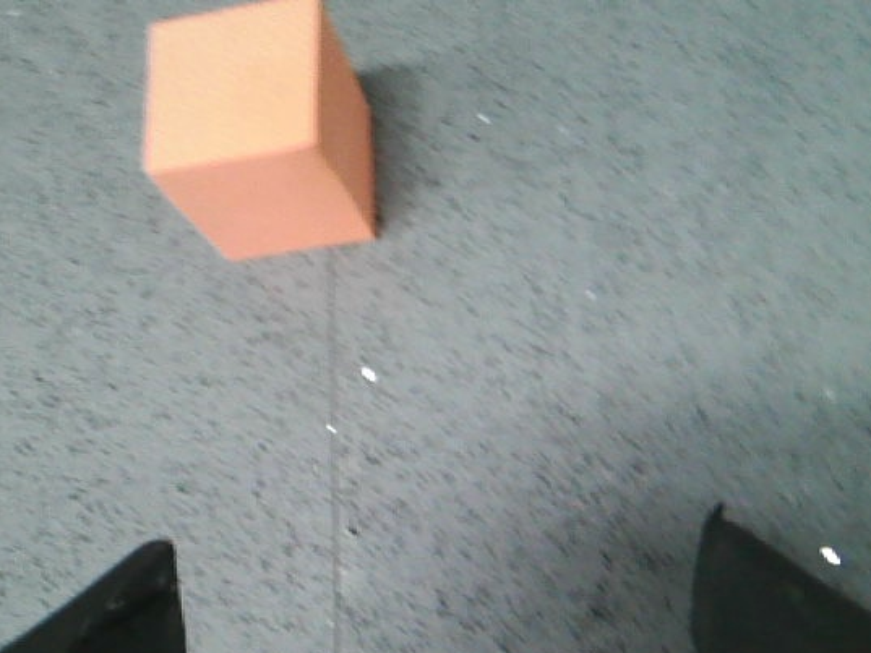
Work out how far left or right the orange cube seen at <257, 138> is from the claw. (Unit: cm) 6 centimeters to the left
Suppose you drive the end effector forward by 35 centimeters. Would you still come up short of the orange cube seen at <257, 138>? No
